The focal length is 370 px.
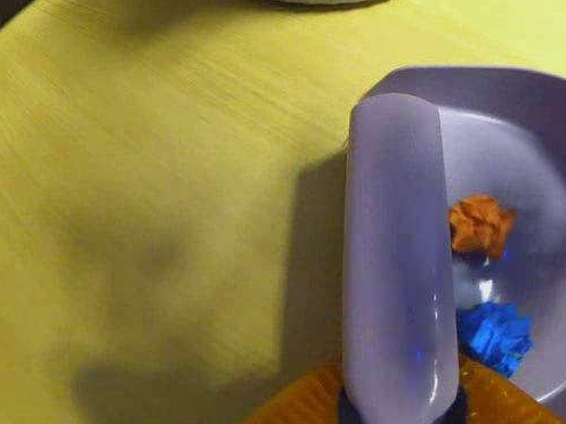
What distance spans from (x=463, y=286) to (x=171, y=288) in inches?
5.85

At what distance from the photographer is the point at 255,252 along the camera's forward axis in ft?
0.605

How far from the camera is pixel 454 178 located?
0.168 m

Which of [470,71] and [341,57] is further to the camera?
[341,57]

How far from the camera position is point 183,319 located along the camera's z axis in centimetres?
18.0

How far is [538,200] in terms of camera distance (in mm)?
157

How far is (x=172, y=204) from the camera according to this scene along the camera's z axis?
19.4 centimetres

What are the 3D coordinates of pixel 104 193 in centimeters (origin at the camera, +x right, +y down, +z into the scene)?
(-11.2, -1.1, 20.5)

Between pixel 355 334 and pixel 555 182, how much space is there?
0.148m

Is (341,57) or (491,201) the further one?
(341,57)

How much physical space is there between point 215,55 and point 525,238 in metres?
0.227

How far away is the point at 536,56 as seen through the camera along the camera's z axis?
7.57 inches

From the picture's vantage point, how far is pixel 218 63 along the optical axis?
8.55 inches

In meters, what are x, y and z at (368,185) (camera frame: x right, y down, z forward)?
(0.029, -0.010, 0.122)

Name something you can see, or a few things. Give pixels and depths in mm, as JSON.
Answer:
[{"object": "stiff broom", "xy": [398, 258], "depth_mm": 109}]

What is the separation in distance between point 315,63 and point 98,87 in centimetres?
16.1

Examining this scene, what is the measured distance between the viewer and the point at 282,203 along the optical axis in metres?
0.190

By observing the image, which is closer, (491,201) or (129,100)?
(491,201)
